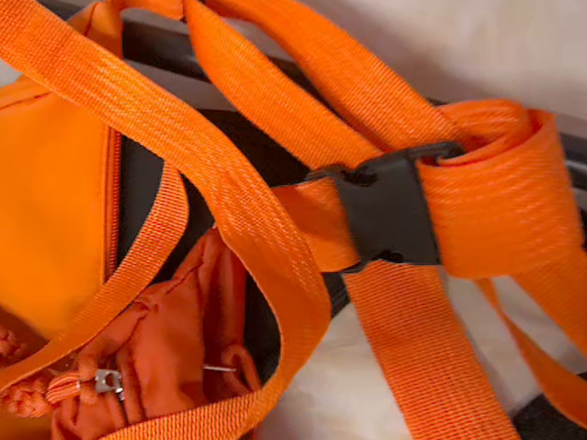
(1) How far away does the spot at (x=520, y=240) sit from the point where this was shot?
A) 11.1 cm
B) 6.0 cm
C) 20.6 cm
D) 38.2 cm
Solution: C) 20.6 cm
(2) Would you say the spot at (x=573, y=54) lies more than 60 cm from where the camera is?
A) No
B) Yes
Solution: A) No
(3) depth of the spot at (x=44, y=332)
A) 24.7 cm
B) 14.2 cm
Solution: A) 24.7 cm
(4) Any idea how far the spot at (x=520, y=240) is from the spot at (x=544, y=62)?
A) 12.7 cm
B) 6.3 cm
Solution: A) 12.7 cm
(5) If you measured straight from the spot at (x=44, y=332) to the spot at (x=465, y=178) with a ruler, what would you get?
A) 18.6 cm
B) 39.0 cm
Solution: A) 18.6 cm
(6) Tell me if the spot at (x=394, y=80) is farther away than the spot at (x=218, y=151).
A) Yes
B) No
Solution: A) Yes
